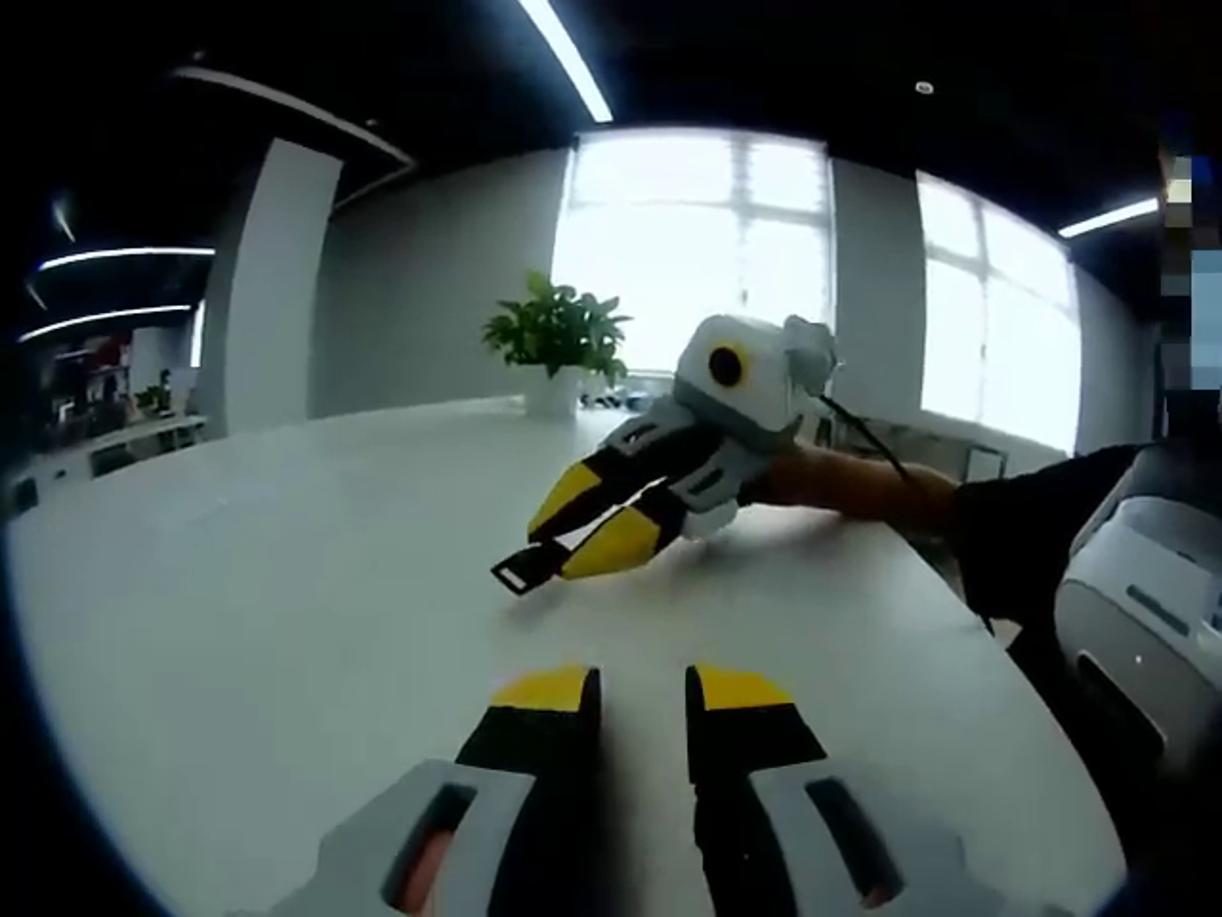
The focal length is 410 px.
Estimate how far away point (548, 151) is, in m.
2.31
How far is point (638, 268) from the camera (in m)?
2.48
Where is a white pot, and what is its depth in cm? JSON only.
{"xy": [548, 392], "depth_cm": 101.0}
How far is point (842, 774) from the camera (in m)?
0.05
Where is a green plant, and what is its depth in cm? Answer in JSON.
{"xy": [558, 329], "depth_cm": 100.5}
